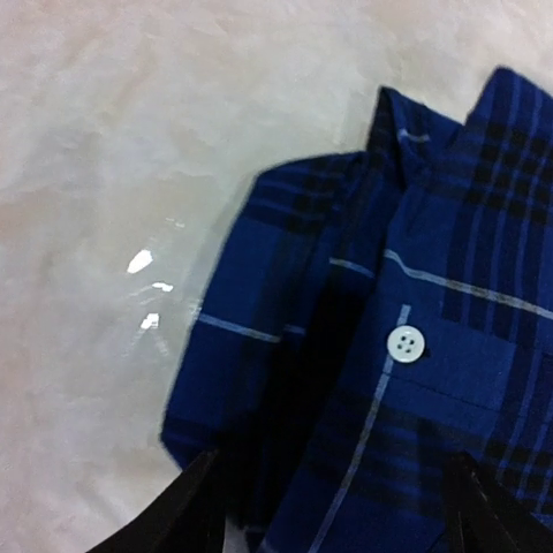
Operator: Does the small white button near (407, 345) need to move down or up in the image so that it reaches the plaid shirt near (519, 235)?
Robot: up
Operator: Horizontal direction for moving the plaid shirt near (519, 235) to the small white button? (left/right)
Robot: left
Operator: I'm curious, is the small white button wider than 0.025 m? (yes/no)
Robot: no
